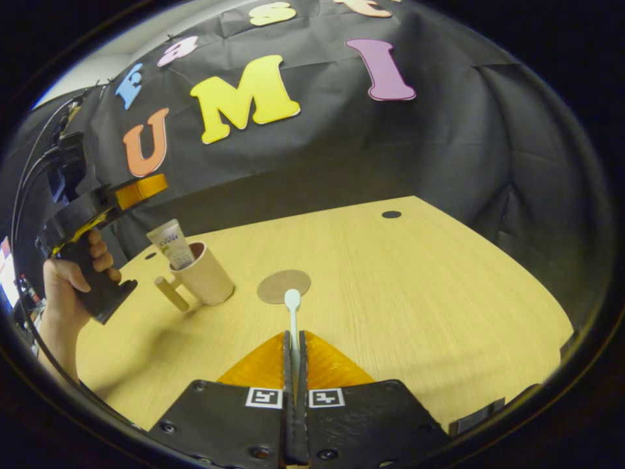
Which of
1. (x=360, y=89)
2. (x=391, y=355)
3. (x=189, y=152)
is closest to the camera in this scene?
(x=391, y=355)

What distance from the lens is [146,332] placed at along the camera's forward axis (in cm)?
24.6

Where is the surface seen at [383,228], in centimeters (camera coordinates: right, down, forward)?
(16.7, -1.5, 46.9)

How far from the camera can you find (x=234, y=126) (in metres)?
0.562

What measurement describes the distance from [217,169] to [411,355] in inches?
29.28

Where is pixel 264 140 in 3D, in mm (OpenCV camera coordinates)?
(-143, -333, 575)

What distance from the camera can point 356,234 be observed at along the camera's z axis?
1.550 ft

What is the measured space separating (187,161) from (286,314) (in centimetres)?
69.5

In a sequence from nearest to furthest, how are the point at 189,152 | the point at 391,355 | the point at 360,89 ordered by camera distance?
the point at 391,355 → the point at 360,89 → the point at 189,152

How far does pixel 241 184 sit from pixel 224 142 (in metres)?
0.181

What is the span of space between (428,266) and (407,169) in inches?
16.31

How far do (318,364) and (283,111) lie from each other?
674mm

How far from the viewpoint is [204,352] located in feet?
0.688

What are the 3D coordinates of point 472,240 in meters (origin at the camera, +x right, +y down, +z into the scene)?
(0.323, 0.009, 0.329)

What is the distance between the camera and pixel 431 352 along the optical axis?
0.158m

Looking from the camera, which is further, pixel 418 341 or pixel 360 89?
pixel 360 89

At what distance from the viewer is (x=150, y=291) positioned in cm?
39.3

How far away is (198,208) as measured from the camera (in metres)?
0.693

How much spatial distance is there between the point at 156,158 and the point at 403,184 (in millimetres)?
940

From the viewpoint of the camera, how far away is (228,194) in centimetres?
66.6

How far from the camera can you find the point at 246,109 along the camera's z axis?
53.5cm

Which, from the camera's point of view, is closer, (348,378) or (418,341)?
(348,378)
